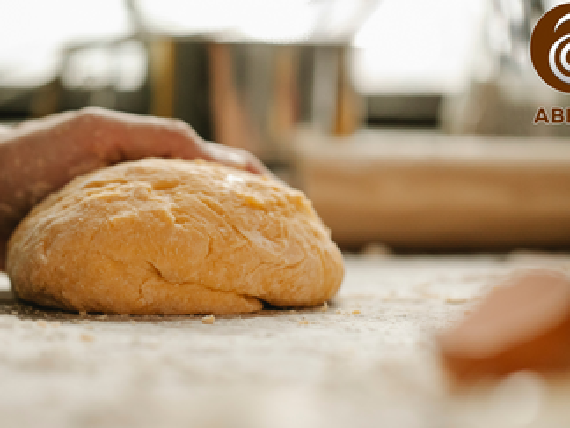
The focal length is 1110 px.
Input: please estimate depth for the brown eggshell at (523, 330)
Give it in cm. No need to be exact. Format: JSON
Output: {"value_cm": 36}
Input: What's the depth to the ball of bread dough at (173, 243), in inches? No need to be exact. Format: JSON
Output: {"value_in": 20}
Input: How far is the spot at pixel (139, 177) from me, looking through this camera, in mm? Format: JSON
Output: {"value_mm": 536}
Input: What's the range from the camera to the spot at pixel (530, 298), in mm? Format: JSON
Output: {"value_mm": 366}
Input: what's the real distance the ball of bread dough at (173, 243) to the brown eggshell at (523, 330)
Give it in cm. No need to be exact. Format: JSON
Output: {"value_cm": 19}
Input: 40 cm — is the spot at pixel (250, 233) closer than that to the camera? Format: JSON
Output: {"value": false}
